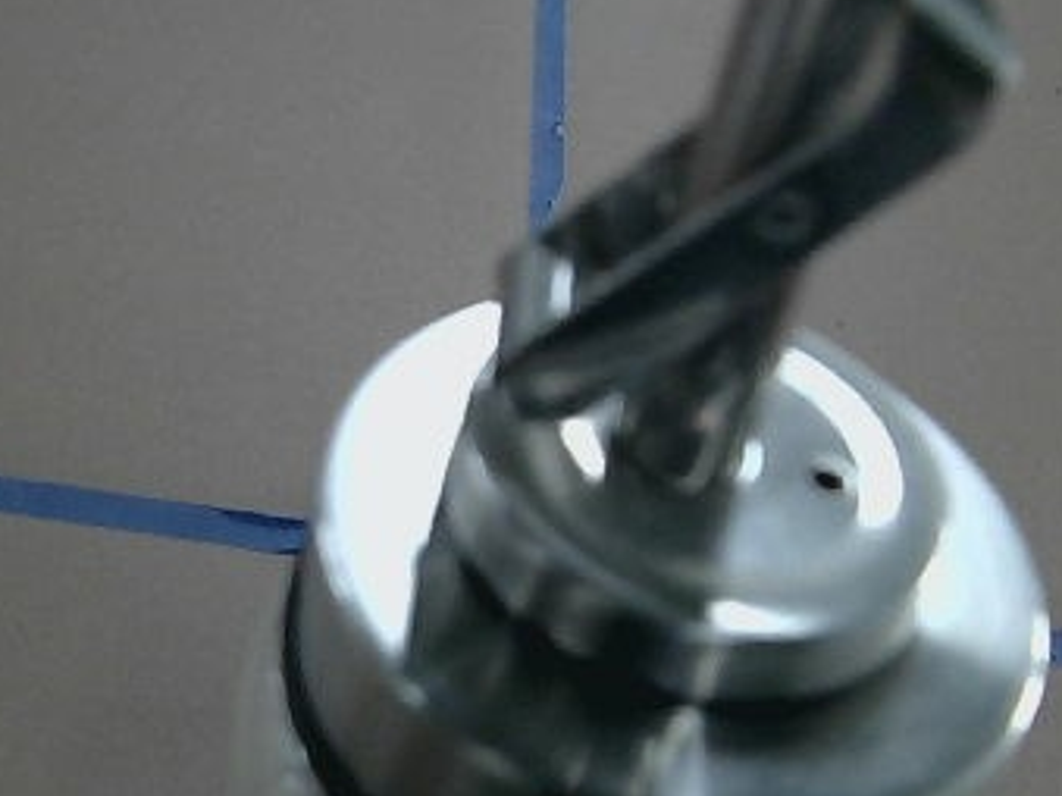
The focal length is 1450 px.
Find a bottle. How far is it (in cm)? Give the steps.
Position in the image: (646, 672)
Edge pixels: (326, 458), (1031, 709)
Span in pixels = sqrt((1031 - 326)**2 + (709 - 458)**2) = 748 px
Physical span ~ 5.4 cm
Depth = focal length * physical span / span in pixels = 1450 * 5.4 / 748 = 10.5 cm
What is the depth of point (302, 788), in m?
0.113
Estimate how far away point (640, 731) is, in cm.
10.1
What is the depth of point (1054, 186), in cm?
44.6
